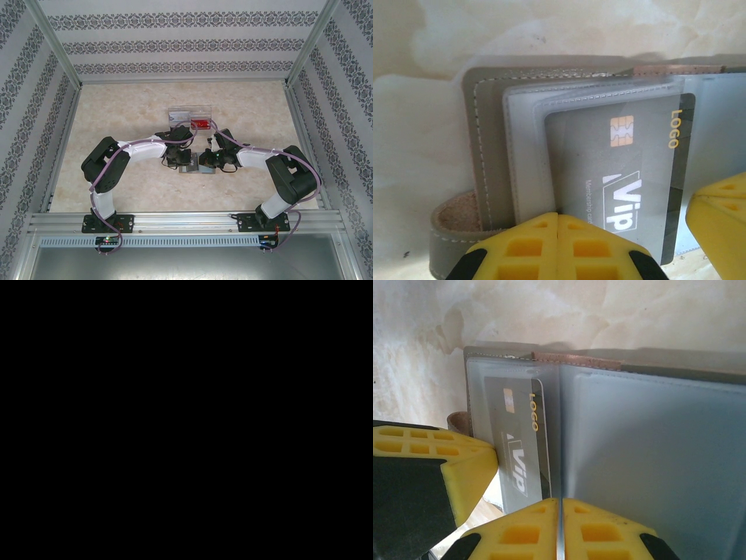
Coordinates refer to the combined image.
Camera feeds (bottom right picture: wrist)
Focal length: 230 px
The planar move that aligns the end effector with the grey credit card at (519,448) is 2.1 cm left and 1.1 cm up.
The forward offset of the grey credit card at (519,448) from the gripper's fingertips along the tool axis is 2.9 cm.
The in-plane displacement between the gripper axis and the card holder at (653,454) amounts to 2.9 cm right and 3.2 cm up.
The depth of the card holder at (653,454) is 7.2 cm.
